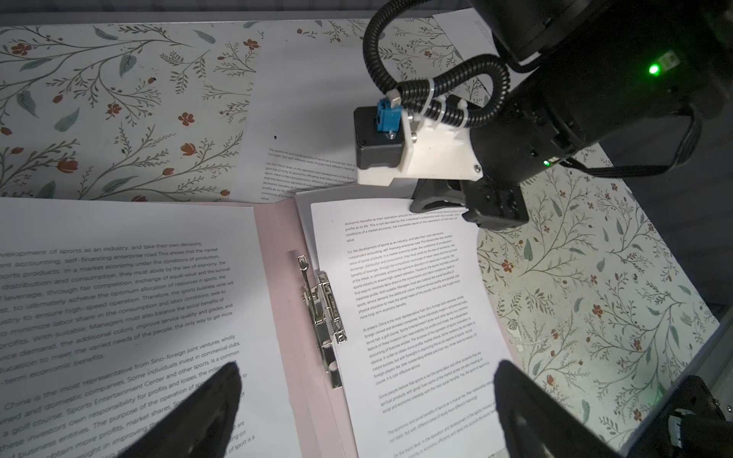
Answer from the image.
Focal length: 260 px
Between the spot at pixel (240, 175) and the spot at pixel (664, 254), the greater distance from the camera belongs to the spot at pixel (664, 254).
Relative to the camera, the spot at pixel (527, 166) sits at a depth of 18.0 centimetres.
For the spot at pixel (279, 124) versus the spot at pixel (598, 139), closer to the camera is the spot at pixel (598, 139).
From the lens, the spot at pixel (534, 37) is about 13.4 centimetres away.
